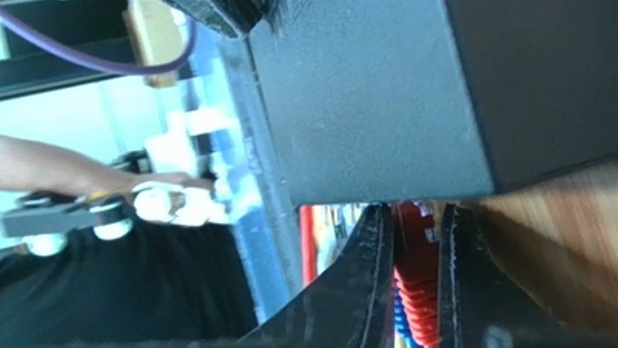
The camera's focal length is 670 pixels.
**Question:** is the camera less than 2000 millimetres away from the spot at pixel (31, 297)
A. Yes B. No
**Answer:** A

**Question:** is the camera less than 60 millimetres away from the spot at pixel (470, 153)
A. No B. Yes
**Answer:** A

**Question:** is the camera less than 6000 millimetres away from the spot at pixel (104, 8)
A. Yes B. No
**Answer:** A

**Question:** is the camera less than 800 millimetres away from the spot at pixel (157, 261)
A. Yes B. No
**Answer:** B

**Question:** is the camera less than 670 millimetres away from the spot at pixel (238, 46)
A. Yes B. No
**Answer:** A

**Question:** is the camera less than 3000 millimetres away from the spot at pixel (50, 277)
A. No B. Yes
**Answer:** B

